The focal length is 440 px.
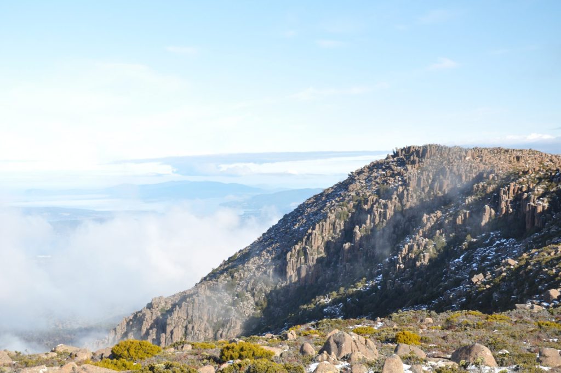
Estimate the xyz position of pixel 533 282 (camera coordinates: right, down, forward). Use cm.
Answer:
(3640, 1376, 6328)

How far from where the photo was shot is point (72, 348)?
45844 mm

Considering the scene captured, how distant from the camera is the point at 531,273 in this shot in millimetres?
65562

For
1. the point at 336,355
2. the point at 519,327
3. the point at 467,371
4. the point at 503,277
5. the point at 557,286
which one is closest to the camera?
the point at 467,371

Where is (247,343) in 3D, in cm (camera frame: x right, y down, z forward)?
(-292, 1408, 3944)

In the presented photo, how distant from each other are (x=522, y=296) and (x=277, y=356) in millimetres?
42689

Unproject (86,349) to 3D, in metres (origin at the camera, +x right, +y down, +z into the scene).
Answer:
(-19.77, 16.58, 44.88)

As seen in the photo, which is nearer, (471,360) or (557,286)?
(471,360)

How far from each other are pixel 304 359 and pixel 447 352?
1171 cm

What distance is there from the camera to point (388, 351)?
3559 centimetres

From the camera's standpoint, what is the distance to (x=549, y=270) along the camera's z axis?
62.5m

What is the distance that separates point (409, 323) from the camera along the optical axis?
2089 inches

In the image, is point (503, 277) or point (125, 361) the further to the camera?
point (503, 277)

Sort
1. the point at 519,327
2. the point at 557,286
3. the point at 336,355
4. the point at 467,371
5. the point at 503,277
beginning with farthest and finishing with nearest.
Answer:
1. the point at 503,277
2. the point at 557,286
3. the point at 519,327
4. the point at 336,355
5. the point at 467,371

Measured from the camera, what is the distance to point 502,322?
4619cm

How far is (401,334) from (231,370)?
684 inches

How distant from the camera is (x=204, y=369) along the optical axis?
32.4 meters

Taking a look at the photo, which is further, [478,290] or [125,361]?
[478,290]

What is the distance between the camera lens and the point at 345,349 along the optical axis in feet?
113

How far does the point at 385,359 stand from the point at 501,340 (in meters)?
12.7

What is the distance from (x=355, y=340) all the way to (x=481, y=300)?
133 ft

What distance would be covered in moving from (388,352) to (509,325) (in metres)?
17.3

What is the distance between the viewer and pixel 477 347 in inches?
1209
